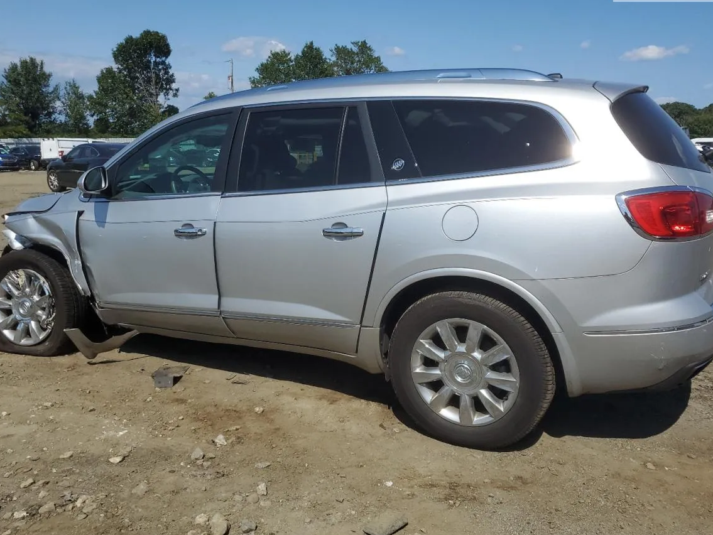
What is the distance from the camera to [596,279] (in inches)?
117

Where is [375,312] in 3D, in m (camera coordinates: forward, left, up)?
(3.53, -0.10, -0.24)

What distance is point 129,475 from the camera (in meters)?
3.19

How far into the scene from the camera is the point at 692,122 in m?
72.9

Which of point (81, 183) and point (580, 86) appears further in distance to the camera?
point (81, 183)

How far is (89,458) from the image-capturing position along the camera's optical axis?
3.35 meters

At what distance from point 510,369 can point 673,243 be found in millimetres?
942

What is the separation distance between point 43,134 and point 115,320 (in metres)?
73.5

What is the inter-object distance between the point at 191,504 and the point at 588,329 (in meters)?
1.96

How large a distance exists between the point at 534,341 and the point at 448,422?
25.2 inches

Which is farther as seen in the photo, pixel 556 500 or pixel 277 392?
pixel 277 392

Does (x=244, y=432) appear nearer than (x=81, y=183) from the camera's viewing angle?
Yes

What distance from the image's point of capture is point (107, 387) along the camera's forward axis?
433cm

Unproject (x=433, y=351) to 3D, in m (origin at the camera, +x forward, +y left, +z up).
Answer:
(3.37, -0.40, -0.43)

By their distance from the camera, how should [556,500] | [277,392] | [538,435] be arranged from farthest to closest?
[277,392]
[538,435]
[556,500]

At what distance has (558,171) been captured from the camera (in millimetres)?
3079

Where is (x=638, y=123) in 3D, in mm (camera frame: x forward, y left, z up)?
(3204, -1368, 699)

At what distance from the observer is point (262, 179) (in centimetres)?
392

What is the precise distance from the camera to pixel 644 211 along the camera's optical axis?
292 cm

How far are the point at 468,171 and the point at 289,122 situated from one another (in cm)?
121

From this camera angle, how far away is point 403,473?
3.21 meters

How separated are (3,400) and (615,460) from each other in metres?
3.57

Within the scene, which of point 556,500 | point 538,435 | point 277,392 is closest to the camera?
point 556,500
